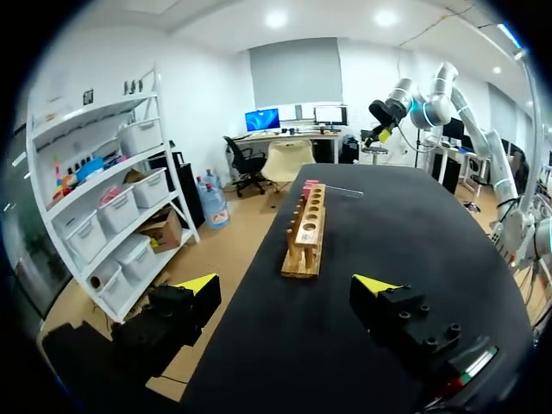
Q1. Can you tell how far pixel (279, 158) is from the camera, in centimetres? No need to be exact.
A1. Roughly 208 centimetres

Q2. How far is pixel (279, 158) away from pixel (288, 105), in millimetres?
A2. Roughly 1385 millimetres

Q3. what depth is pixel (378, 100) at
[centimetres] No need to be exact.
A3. Roughly 47 centimetres

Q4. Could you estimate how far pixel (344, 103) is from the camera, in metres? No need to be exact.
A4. Roughly 2.55 metres

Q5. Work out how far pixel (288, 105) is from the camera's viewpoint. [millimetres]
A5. Roughly 2767 millimetres

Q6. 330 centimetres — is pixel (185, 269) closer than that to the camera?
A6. Yes

